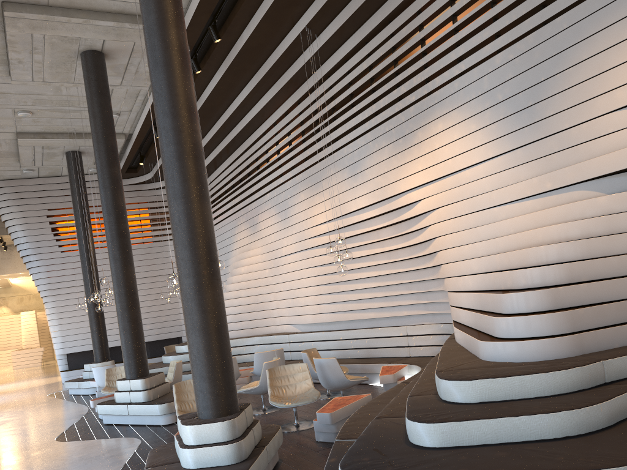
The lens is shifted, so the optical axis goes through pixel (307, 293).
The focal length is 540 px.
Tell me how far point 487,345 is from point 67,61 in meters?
8.21

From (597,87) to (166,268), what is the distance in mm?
13905

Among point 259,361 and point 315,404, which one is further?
point 259,361

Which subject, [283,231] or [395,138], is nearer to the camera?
[395,138]

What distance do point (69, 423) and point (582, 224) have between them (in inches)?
337

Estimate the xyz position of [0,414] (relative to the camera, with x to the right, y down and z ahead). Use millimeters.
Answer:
(-6660, 2637, 11737)

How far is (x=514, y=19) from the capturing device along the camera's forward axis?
18.2 ft

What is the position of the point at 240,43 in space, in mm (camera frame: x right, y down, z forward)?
(-1083, -4053, 8740)

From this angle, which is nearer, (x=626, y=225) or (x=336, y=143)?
(x=626, y=225)

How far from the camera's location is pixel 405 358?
29.7 ft

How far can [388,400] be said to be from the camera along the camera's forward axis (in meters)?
5.96

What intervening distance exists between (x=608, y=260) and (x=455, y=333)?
1.82 m

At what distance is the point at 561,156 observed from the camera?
5.26 metres

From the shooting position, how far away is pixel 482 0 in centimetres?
833

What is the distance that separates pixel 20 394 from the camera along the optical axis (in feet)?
49.8

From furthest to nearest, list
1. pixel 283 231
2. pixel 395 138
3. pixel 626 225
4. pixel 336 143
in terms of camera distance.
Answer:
1. pixel 283 231
2. pixel 336 143
3. pixel 395 138
4. pixel 626 225

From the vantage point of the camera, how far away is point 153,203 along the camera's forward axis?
16.9 m

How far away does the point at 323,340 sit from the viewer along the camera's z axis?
10.4 m

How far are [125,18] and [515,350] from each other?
24.0 ft

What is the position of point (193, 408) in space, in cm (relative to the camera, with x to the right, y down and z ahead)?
(-147, 149, 697)

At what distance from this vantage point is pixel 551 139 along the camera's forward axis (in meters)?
5.33

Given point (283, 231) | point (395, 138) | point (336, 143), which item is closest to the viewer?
point (395, 138)

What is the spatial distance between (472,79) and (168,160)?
3.63 m
